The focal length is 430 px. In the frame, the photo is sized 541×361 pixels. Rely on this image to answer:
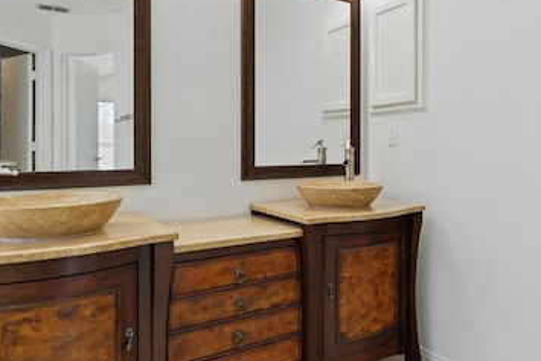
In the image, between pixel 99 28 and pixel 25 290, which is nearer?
pixel 25 290

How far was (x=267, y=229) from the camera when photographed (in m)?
1.78

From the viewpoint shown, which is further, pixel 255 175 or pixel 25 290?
pixel 255 175

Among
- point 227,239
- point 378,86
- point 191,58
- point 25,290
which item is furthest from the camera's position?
point 378,86

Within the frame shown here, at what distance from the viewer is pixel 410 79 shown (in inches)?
85.1

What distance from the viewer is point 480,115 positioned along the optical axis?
1839 millimetres

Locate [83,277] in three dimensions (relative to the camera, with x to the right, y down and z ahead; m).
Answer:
(-0.54, 0.28, 1.36)

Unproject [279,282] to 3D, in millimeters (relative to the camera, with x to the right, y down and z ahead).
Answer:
(44, 396, 1754)

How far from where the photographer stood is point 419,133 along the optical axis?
7.07 feet

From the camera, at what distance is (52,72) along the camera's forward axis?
179cm

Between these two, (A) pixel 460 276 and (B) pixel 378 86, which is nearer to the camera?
(A) pixel 460 276

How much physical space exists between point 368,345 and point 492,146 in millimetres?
1029

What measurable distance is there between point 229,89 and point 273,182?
1.71 ft

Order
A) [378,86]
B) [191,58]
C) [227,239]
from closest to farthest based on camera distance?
[227,239] < [191,58] < [378,86]

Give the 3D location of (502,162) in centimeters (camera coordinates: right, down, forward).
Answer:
(99, -8, 177)

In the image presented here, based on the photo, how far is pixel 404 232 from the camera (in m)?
2.00

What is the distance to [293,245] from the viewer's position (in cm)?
177

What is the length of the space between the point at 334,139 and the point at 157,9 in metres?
1.13

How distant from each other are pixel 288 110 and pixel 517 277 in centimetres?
132

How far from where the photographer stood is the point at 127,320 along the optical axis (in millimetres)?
1452

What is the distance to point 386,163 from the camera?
237 centimetres

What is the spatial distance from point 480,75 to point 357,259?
0.99m

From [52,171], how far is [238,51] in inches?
37.5
